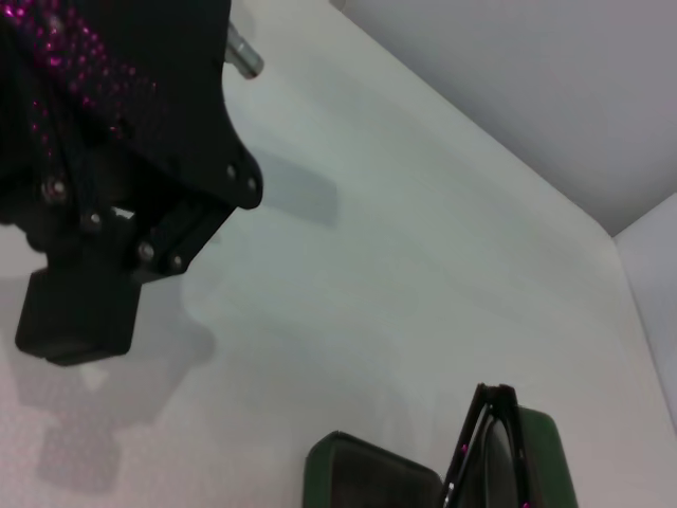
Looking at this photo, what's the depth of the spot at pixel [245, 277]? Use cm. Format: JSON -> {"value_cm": 32.3}
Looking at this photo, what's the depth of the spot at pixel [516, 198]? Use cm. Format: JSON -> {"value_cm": 62.8}
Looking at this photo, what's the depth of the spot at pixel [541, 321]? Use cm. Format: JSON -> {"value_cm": 51.1}
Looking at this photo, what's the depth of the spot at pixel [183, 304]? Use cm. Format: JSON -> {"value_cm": 29.0}
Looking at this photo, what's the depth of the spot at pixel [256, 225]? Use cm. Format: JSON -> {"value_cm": 35.0}
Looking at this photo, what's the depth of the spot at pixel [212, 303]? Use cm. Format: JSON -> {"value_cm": 30.0}
